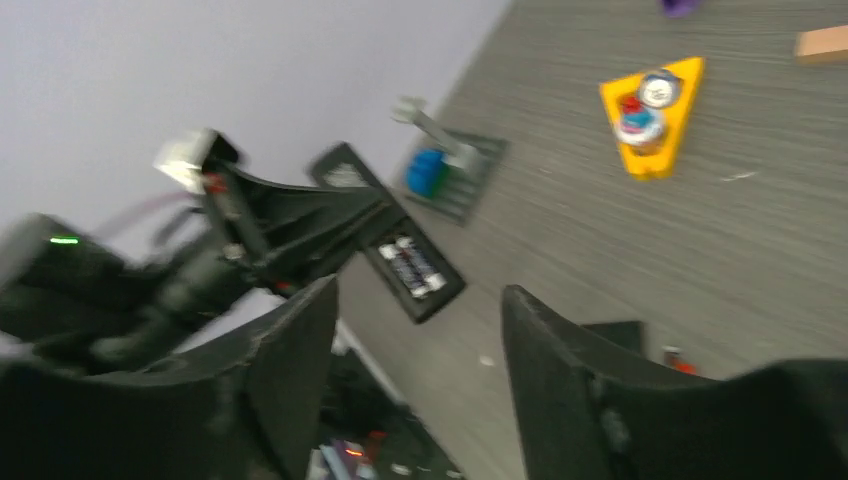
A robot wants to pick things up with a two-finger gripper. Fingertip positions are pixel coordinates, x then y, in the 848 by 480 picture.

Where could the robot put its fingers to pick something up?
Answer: [[410, 137], [431, 104]]

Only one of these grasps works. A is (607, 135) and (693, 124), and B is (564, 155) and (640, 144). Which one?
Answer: A

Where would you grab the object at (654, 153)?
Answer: [[604, 134], [698, 125]]

